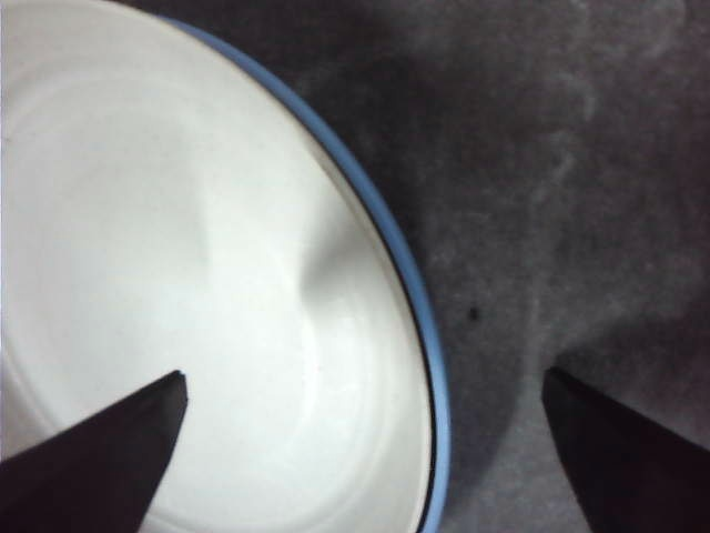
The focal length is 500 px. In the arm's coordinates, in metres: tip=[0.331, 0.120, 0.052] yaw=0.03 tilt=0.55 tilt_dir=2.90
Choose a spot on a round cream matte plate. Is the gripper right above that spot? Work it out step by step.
Round cream matte plate: pixel (185, 233)
Where the gripper would land: (394, 363)
Gap right in the picture ≈ -0.073 m
Gap up in the picture ≈ 0.029 m
Picture right, in the arm's axes = (cos(yaw), sin(yaw)) = (cos(0.03), sin(0.03)) = (1.000, 0.030)
Picture up, in the arm's axes = (-sin(yaw), cos(yaw)) = (-0.030, 1.000)
Move = gap right × picture right + gap up × picture up = -0.073 × (1.000, 0.030) + 0.029 × (-0.030, 1.000) = (-0.074, 0.027) m
Goal = tip + move = (0.331, 0.120) + (-0.074, 0.027) = (0.257, 0.147) m
Distance to move = √((-0.074)² + 0.027²) = 0.079 m
Lined up (within 0.02 m)? 0.079 ≥ 0.02, so no
